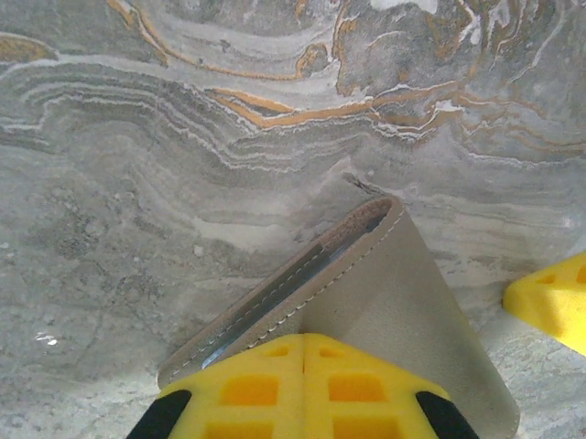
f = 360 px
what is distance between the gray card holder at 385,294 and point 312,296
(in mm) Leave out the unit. 20
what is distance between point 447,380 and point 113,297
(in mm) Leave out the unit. 100
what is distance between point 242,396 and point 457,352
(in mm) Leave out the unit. 73
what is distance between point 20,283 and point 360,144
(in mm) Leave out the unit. 91
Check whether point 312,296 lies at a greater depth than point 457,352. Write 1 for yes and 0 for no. 0
